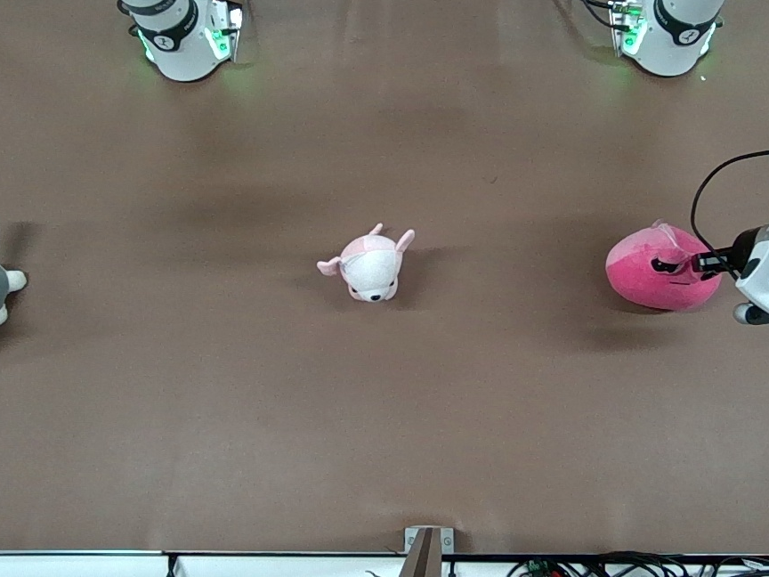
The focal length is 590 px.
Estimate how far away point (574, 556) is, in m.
0.955
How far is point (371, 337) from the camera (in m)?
1.087
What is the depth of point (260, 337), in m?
1.090
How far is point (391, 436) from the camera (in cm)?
102.1
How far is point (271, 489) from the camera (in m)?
0.998
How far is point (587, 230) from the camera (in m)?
1.155
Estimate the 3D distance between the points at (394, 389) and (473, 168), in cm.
47.3
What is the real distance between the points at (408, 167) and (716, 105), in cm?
67.0
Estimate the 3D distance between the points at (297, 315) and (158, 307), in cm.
26.6
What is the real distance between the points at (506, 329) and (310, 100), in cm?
64.9
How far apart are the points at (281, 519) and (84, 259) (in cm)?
63.3
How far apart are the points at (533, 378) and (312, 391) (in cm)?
39.7
